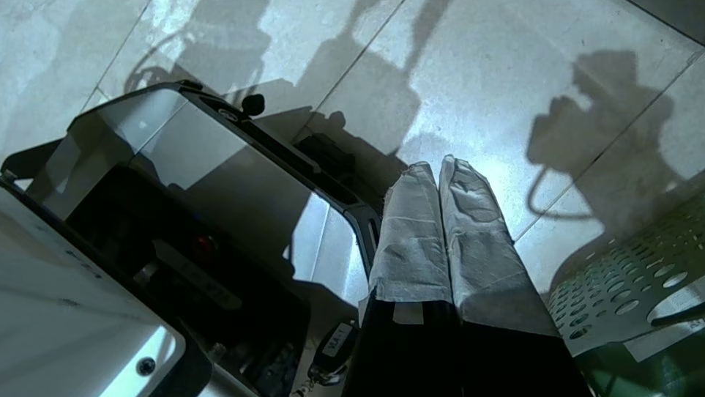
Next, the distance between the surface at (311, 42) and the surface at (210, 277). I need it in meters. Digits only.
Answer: 0.377
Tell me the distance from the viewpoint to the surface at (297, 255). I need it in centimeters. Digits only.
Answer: 46.3
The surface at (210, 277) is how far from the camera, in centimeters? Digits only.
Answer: 50.1
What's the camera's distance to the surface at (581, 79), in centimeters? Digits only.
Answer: 57.2
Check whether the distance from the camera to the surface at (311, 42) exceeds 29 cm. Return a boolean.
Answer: true
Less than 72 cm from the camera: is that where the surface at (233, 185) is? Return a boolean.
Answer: true
